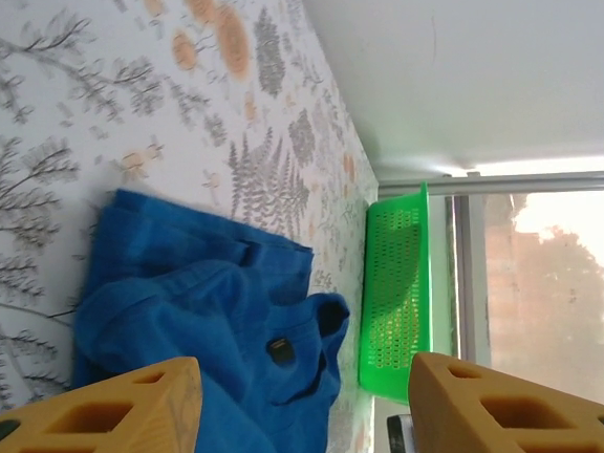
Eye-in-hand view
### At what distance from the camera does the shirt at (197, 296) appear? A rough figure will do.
0.16 meters

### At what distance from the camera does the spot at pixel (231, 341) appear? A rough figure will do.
0.17 meters

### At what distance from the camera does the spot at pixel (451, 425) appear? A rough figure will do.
0.07 meters

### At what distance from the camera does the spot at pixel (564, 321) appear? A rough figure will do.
0.79 meters

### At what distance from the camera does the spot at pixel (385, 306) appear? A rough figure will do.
0.61 meters

